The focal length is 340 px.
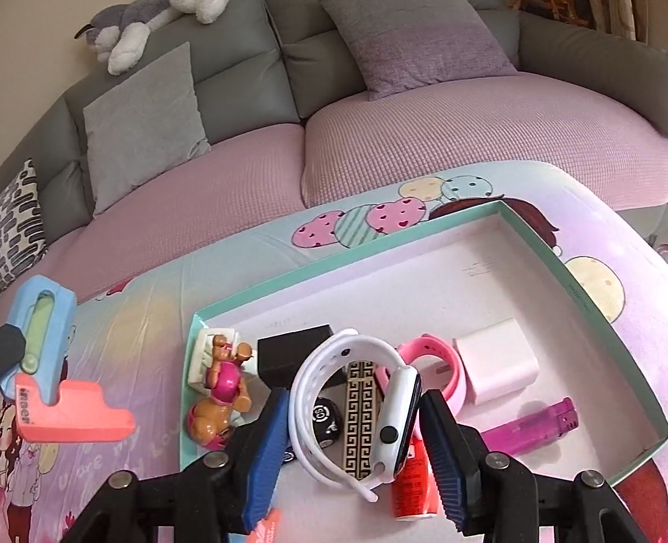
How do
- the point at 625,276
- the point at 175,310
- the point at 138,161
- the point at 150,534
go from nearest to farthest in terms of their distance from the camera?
the point at 150,534, the point at 625,276, the point at 175,310, the point at 138,161

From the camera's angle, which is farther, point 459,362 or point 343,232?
point 343,232

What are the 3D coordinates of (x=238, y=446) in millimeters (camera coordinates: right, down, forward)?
(-28, 48, 82)

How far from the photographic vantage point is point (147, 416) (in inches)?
9.99

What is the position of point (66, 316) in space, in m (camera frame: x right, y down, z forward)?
(-0.145, 0.019, 0.137)

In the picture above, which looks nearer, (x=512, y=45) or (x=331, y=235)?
(x=331, y=235)

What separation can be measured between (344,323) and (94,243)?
69.3 cm

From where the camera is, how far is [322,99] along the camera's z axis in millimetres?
845

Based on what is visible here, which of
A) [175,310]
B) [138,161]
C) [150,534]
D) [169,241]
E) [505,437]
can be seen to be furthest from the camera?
[138,161]

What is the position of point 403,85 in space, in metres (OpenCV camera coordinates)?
(0.153, -0.438, 0.682)

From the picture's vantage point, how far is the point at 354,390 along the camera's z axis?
0.197 meters

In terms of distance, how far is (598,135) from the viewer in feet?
1.355

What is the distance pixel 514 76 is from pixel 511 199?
2.084ft

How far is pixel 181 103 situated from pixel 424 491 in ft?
3.127

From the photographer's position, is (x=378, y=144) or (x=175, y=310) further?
(x=378, y=144)

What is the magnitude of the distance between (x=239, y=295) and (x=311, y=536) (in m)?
0.197

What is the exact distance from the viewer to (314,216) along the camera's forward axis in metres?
0.388

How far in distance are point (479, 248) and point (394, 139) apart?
0.969 ft

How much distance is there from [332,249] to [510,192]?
19.8 cm

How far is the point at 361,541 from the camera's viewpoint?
0.467 feet

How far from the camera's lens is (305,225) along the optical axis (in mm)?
378

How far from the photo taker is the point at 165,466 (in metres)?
0.212

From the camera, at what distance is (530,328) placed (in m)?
0.201
